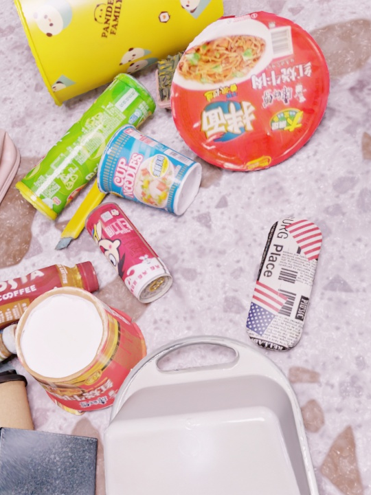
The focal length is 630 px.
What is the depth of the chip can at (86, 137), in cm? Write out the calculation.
Edge pixels: (142, 85), (32, 205)
Physical span parallel to the image plane: about 22.2 cm
Apparent span = sqrt((142 - 32)^2 + (205 - 85)^2) = 163 px
Distance = focal length * physical span / apparent span = 630 * 22.2 / 163 = 85.8 cm
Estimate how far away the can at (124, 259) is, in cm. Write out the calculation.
Edge pixels: (94, 209), (161, 296)
Physical span parallel to the image plane: about 13.8 cm
Apparent span = sqrt((161 - 94)^2 + (296 - 209)^2) = 110 px
Distance = focal length * physical span / apparent span = 630 * 13.8 / 110 = 79.0 cm
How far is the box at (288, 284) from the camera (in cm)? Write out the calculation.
Edge pixels: (299, 219), (268, 348)
Physical span parallel to the image plane: about 15.3 cm
Apparent span = sqrt((299 - 268)^2 + (348 - 219)^2) = 133 px
Distance = focal length * physical span / apparent span = 630 * 15.3 / 133 = 72.5 cm
